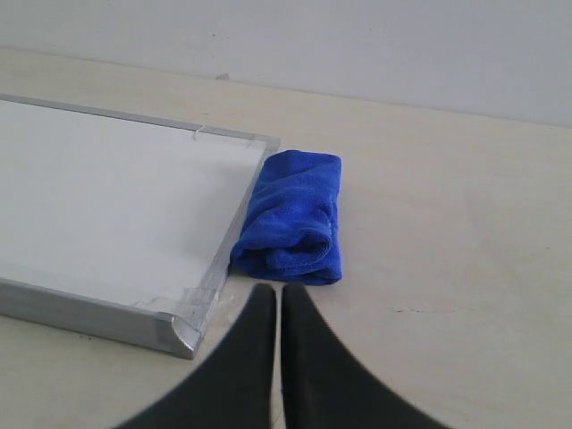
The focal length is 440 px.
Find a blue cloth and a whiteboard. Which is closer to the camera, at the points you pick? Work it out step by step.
Blue cloth: at (295, 214), depth ≈ 37.2 cm
Whiteboard: at (98, 197), depth ≈ 42.3 cm
Compare the depths: 37.2 < 42.3
Closer: blue cloth
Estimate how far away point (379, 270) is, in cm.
37.3
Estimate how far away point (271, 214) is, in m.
0.367
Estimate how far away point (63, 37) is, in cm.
68.6
